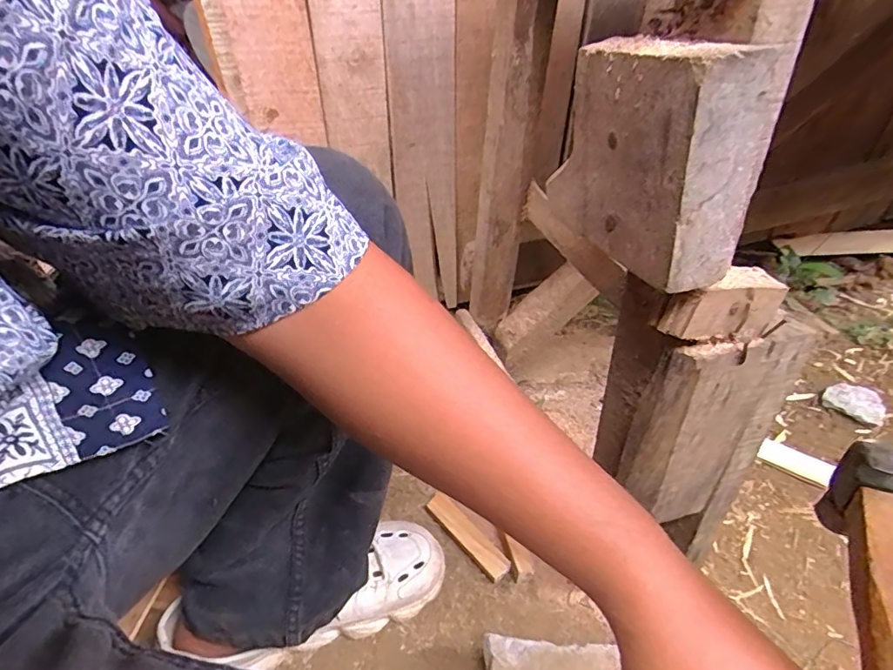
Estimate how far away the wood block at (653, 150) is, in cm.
30.8
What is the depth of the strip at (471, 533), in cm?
59.3
